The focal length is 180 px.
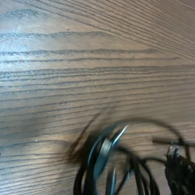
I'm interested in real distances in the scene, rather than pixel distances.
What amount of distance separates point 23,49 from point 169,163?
0.464 feet

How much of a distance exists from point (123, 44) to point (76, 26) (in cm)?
7.2

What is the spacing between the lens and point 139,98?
10.51 inches

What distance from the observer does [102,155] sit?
9.26 inches

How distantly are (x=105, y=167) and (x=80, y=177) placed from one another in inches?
1.63

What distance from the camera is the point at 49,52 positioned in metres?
0.167

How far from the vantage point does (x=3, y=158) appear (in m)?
0.157

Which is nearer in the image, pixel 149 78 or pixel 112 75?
pixel 112 75

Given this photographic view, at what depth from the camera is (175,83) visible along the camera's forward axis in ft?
1.065

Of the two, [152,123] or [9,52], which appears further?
[152,123]

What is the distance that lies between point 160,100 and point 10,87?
237 millimetres

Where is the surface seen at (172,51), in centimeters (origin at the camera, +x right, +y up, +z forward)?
(12.4, 7.6, 30.1)

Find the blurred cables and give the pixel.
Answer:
[126, 151]

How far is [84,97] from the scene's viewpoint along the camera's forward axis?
0.203 m

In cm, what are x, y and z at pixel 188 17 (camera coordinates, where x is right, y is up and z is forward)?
(15.3, 13.7, 31.0)

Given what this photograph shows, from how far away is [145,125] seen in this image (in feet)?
0.950

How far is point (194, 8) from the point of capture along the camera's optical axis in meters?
0.316
